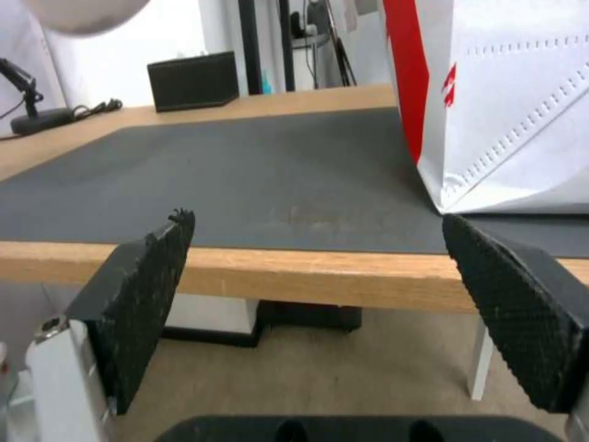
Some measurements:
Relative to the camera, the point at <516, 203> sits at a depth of 9.5 in.
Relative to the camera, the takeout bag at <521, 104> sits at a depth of 8.6 in.
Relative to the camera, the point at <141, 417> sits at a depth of 42.9 in.
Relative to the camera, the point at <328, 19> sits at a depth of 101.4 in.
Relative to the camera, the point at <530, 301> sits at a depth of 3.1 in.
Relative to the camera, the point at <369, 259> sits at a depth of 9.5 in.
